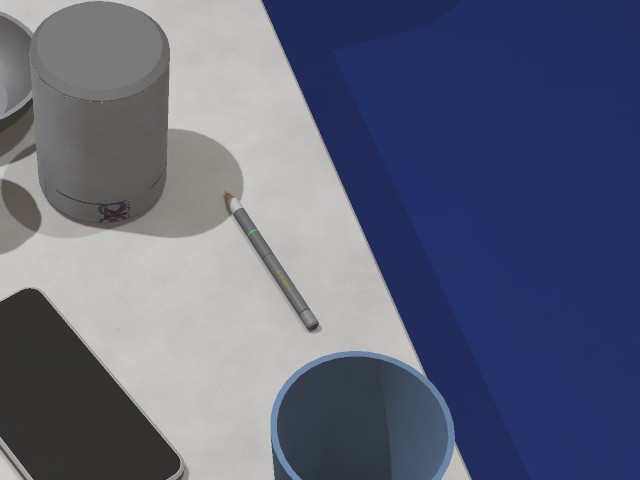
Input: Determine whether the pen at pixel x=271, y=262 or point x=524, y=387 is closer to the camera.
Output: pen at pixel x=271, y=262
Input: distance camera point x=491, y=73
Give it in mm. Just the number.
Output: 1879
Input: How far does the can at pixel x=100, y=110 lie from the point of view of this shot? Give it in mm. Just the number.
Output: 794
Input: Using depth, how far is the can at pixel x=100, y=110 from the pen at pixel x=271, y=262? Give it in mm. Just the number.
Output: 135
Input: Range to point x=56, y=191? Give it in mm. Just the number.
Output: 858
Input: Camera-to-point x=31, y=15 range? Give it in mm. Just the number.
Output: 970
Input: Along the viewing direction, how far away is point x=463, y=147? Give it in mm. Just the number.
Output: 1798
